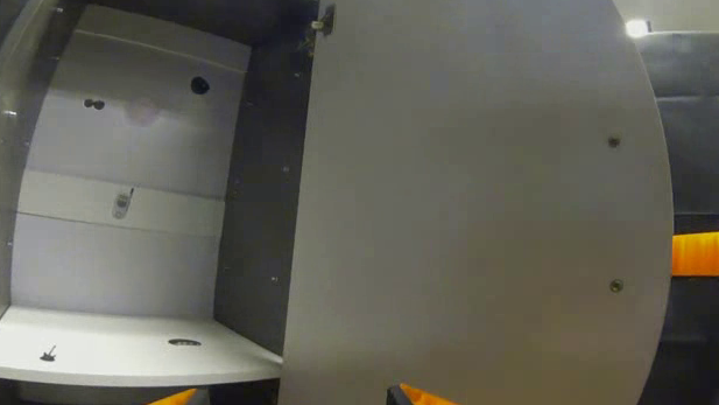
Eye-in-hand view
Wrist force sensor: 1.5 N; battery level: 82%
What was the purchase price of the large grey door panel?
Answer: The purchase price of the door panel cannot be determined from the photo.
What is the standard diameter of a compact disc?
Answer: Approximately 12 centimetres.
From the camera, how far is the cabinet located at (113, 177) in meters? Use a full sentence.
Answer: The z-distance from the camera to the cabinet located at (113, 177) is 0.515 m.
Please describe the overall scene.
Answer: The photo shows an open compartment with dark side walls and a light back panel, beside a large pale grey door with a curved edge. A few small dark items and fittings can be seen inside the compartment. Orange-tipped gripper fingers appear along the bottom edge, and there is a dark surface with an orange band at the far right.
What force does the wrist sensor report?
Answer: The wrist sensor reports a force of 1.5 N.
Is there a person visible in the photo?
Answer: No, there is no person visible in the photo.
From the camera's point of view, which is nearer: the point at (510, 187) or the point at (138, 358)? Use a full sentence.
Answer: Comparing how far the point at (510, 187) and the point at (138, 358) are from the camera, the nearer is the point at (510, 187).
